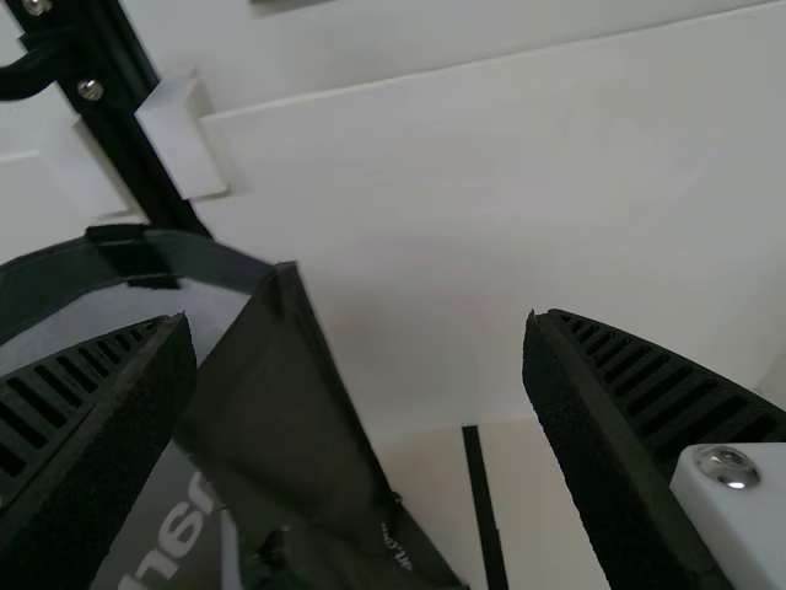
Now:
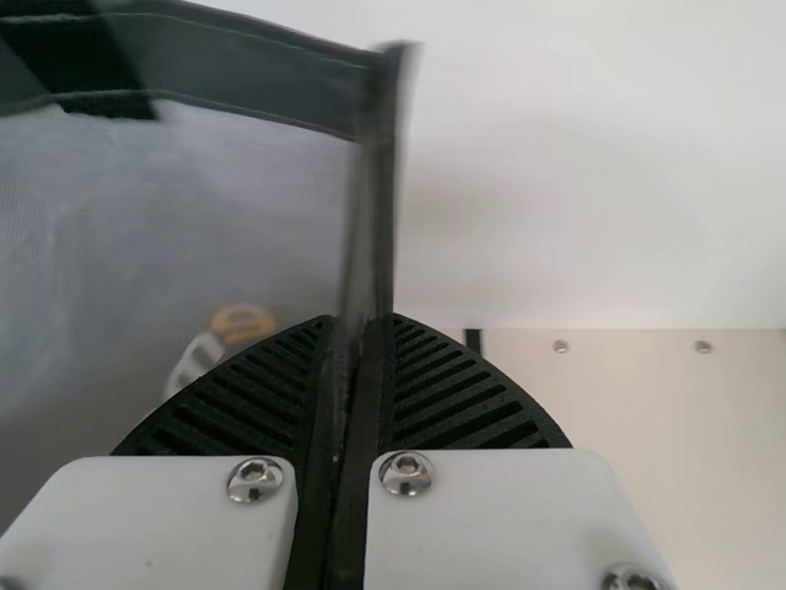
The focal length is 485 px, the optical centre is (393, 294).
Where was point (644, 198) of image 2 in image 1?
[583, 296]
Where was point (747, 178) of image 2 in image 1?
[661, 270]
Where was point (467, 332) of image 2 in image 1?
[464, 429]
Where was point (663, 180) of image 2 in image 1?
[594, 280]
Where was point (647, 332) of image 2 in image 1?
hidden
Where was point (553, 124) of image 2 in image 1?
[491, 251]
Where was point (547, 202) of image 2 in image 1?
[504, 309]
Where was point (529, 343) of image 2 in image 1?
[524, 433]
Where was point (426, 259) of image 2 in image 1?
[415, 370]
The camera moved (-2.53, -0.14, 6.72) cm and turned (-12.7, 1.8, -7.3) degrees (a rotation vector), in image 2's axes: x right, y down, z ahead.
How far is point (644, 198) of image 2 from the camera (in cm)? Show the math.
Match in image 1: (583, 296)
Lens distortion: small
Without the rotation = (583, 296) rotated by (12.7, -1.8, 7.3) degrees = (574, 211)
Shift in x = 574 − 644 = -70 px
Pixels from centre = 574 − 393 = 181 px
Depth = (focal length × move right − pixels from centre × move ahead) ÷ shift = (485 × (-2.53) − 181 × 6.72) ÷ (-70) = (-1227.05 − 1216.32) ÷ (-70) = -2443.37 ÷ (-70) = 34.9 cm
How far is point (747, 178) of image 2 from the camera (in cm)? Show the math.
Match in image 1: (661, 270)
Lens distortion: small
Without the rotation = (661, 270) rotated by (12.7, -1.8, 7.3) degrees = (656, 195)
Shift in x = 656 − 747 = -91 px
Pixels from centre = 656 − 393 = 263 px
Depth = (focal length × move right − pixels from centre × move ahead) ÷ shift = (485 × (-2.53) − 263 × 6.72) ÷ (-91) = (-1227.05 − 1767.36) ÷ (-91) = -2994.41 ÷ (-91) = 32.9 cm
